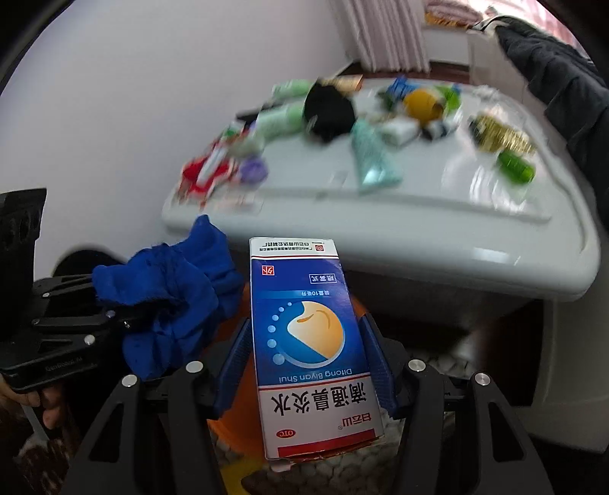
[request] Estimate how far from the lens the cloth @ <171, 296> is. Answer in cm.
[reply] From the lens, the cloth @ <171, 296> is about 11.7 centimetres away.
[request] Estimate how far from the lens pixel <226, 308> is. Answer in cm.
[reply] From the lens, pixel <226, 308> is about 16.5 centimetres away.
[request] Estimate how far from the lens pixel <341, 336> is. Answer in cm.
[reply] From the lens, pixel <341, 336> is about 9.9 centimetres away.
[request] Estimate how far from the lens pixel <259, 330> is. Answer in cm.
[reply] From the lens, pixel <259, 330> is about 9.4 centimetres away.
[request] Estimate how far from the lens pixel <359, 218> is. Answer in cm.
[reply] From the lens, pixel <359, 218> is about 20.9 centimetres away.
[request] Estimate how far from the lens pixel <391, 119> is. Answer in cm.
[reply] From the lens, pixel <391, 119> is about 28.4 centimetres away.
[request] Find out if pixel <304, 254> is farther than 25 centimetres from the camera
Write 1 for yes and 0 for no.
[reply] 0
